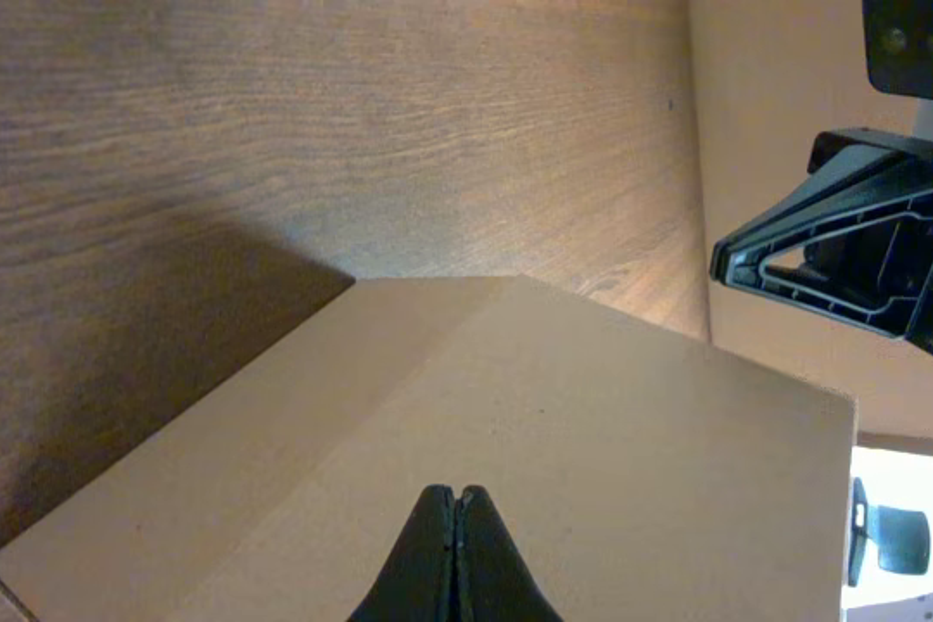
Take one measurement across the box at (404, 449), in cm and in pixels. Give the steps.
True span ≈ 24.6 cm
Endpoints: (135, 450), (850, 448)
Apparent span = √((850 − 135)² + (450 − 448)²) = 715 px
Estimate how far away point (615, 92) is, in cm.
58.8
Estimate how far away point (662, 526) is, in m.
0.149
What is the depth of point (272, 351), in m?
0.258
